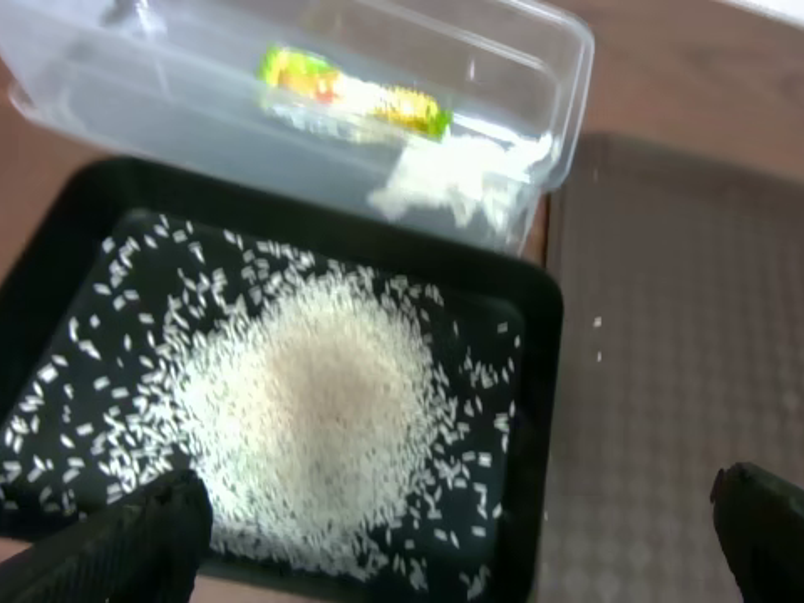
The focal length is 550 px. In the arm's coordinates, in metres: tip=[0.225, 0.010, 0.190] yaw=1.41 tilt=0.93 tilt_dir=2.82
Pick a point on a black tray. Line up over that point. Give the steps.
Black tray: pixel (121, 190)
Where the gripper would land: (370, 540)
Offset right in the image ≈ -0.154 m
Offset up in the image ≈ 0.176 m
Image right, in the arm's axes = (cos(yaw), sin(yaw)) = (cos(1.41), sin(1.41)) = (0.160, 0.987)
Image up, in the arm's axes = (-sin(yaw), cos(yaw)) = (-0.987, 0.160)
Move = offset right × image right + offset up × image up = -0.154 × (0.160, 0.987) + 0.176 × (-0.987, 0.160) = (-0.198, -0.124) m
New position = tip + move = (0.225, 0.010) + (-0.198, -0.124) = (0.027, -0.114) m
Length of the move = √((-0.198)² + (-0.124)²) = 0.234 m
Lined up before moving (within 0.02 m)? 0.234 ≥ 0.02, so no
